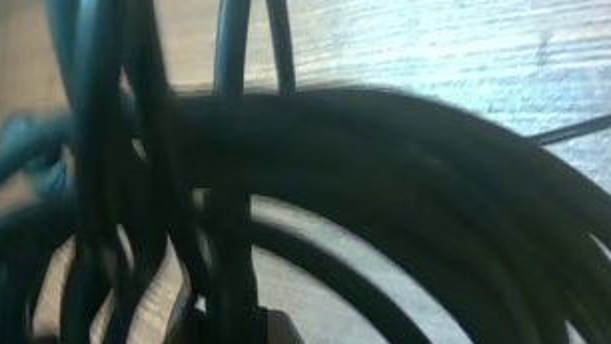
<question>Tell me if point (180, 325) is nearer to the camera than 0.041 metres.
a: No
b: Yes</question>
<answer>a</answer>
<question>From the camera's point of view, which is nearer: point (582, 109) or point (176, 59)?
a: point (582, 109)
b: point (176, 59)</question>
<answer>a</answer>
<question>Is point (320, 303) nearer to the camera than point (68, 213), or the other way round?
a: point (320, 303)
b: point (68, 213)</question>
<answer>b</answer>
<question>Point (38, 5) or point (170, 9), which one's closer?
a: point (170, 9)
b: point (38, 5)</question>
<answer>a</answer>
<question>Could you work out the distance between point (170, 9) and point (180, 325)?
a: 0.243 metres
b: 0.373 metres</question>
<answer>b</answer>
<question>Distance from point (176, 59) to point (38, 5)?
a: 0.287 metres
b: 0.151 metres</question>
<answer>a</answer>
